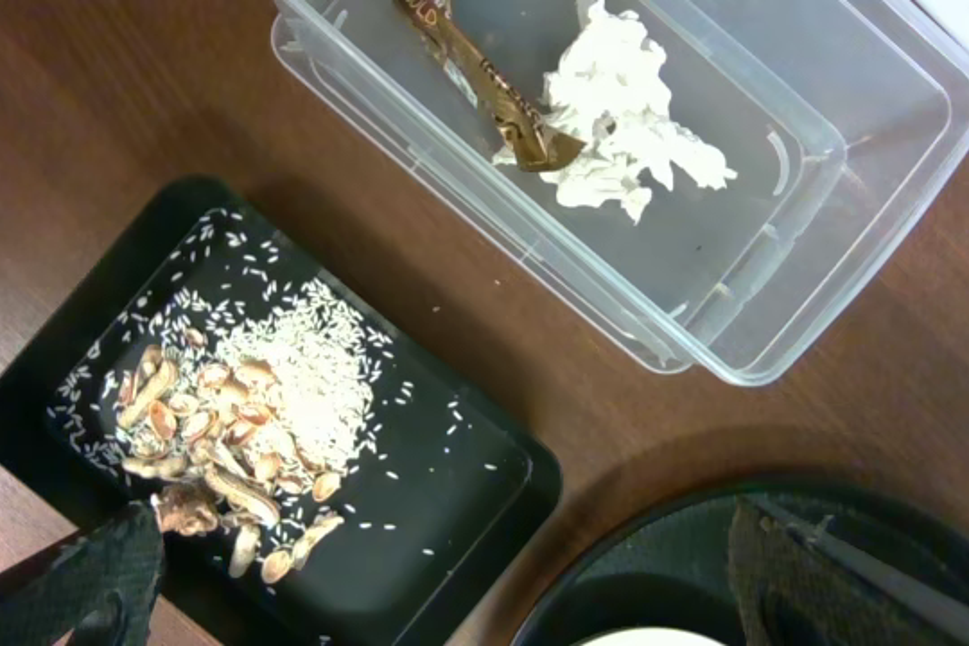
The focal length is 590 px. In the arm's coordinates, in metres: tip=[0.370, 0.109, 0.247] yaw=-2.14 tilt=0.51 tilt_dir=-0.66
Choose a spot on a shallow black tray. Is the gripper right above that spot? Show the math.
Shallow black tray: at (379, 593)
Spot straight below the gripper: (428, 406)
Error right in the image ≈ -0.028 m
Error up in the image ≈ -0.110 m
Image right, in the arm's axes = (cos(yaw), sin(yaw)) = (cos(-2.14), sin(-2.14)) = (-0.539, -0.842)
Image up, in the arm's axes = (-sin(yaw), cos(yaw)) = (0.842, -0.539)
Move = error right · image right + error up · image up = -0.028 · (-0.539, -0.842) + (-0.110) · (0.842, -0.539) = (-0.078, 0.083) m
New position = tip + move = (0.370, 0.109) + (-0.078, 0.083) = (0.292, 0.192) m
Distance to move = √((-0.078)² + 0.083²) = 0.114 m
Lined up (within 0.02 m)? 0.114 ≥ 0.02, so no
